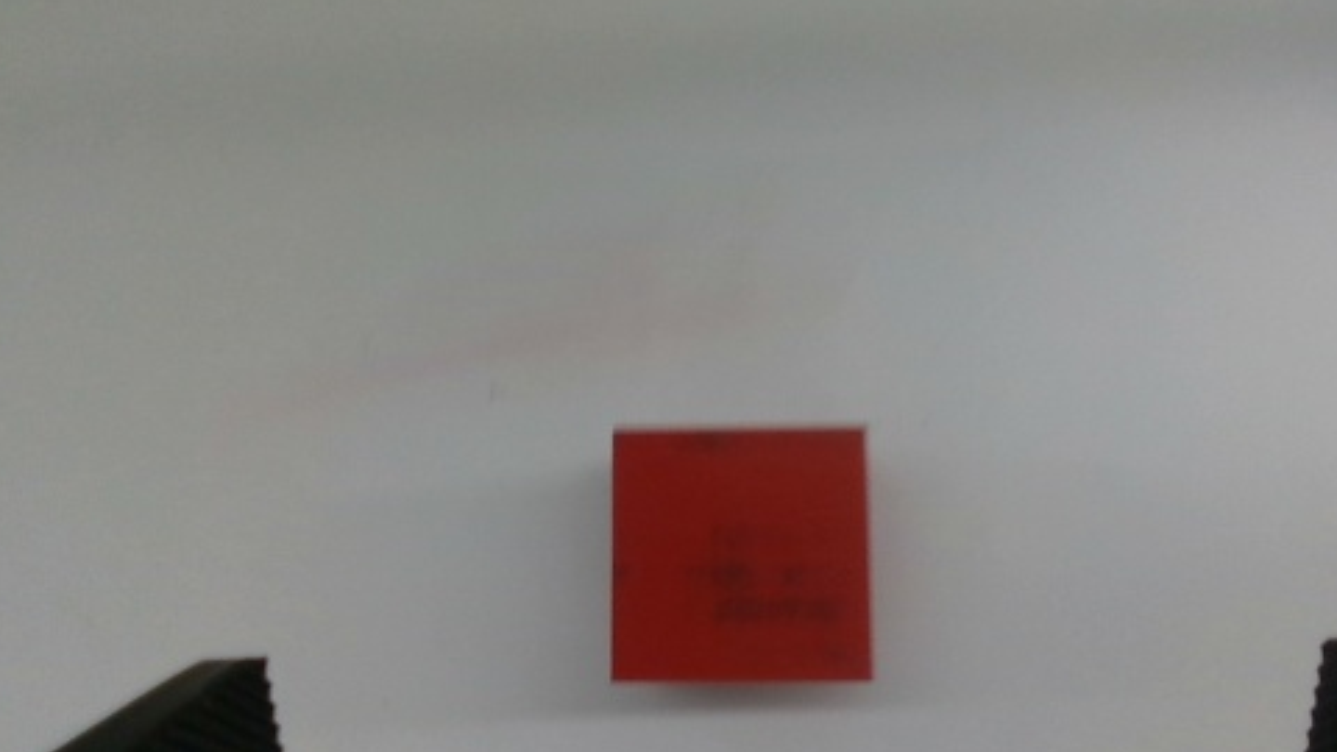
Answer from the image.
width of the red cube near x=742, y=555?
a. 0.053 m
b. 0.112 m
a
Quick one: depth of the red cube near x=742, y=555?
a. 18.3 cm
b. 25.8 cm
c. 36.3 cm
b
